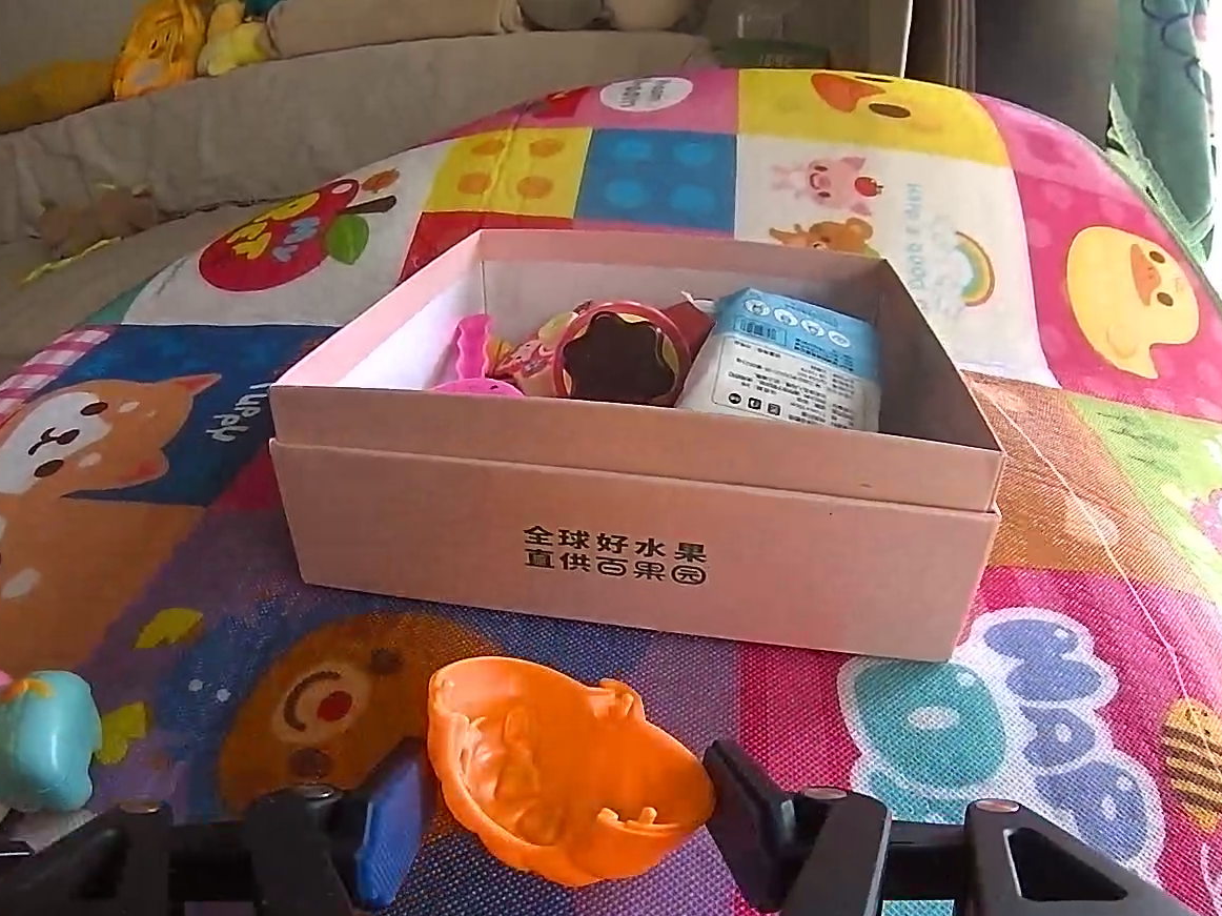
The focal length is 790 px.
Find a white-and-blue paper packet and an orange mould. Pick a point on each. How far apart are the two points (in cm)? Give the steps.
White-and-blue paper packet: pixel (789, 363), depth ~ 24.2 cm
Orange mould: pixel (563, 784), depth ~ 12.2 cm
Offset across the image ~ 12.4 cm
Depth offset = 24.2 - 12.2 = 12.0 cm
Distance = sqrt(offset across the image**2 + depth offset**2) = sqrt(12.4**2 + 12.0**2) = 17.3 cm
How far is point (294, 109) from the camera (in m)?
1.145
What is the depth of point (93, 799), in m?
0.171
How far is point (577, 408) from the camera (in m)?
0.187
